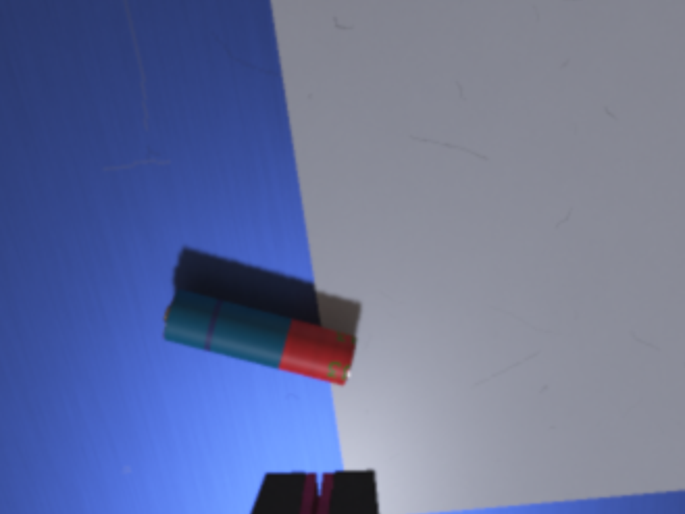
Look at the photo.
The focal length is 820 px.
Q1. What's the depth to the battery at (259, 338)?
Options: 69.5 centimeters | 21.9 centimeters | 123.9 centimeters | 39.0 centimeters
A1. 21.9 centimeters

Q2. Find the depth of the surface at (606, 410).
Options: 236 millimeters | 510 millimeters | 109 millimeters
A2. 236 millimeters

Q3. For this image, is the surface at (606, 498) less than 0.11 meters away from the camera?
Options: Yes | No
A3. No

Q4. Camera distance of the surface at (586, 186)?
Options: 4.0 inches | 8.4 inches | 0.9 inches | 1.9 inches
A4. 8.4 inches

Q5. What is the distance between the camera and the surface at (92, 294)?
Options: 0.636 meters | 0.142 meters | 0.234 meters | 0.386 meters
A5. 0.234 meters

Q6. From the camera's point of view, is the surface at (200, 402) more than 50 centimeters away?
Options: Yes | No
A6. No

